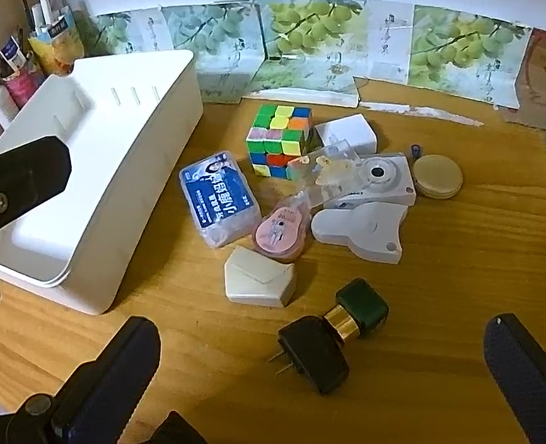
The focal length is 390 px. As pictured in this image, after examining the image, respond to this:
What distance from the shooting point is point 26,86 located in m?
0.51

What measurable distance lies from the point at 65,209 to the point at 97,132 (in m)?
0.13

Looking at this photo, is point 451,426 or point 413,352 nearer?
point 451,426

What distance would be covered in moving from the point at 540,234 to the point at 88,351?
1.487 feet

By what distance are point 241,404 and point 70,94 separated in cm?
49.1

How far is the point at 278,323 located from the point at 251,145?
6.72 inches

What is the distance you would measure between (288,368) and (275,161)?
0.20m

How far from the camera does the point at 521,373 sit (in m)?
0.08

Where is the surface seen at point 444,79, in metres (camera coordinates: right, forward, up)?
(0.228, 0.463, 0.193)

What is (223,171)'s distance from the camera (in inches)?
14.88

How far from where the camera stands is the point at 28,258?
39.9 cm

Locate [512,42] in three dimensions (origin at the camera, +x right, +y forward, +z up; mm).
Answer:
(298, 387, 229)

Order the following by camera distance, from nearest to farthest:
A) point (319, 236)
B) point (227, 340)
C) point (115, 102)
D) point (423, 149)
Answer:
point (227, 340) < point (319, 236) < point (423, 149) < point (115, 102)

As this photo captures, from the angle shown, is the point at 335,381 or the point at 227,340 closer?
the point at 335,381

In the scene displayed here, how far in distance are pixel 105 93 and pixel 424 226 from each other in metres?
0.47

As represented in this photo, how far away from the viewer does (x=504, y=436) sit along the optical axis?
22.9cm

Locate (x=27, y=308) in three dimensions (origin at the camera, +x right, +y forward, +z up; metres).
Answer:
(-0.273, 0.361, -0.095)

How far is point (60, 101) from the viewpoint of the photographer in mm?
497

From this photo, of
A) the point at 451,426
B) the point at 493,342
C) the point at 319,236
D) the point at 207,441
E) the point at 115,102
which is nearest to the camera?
the point at 493,342

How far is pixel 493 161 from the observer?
379mm

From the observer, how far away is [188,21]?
520 millimetres

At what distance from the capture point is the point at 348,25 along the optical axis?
1.504ft

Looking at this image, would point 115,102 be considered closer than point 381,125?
No
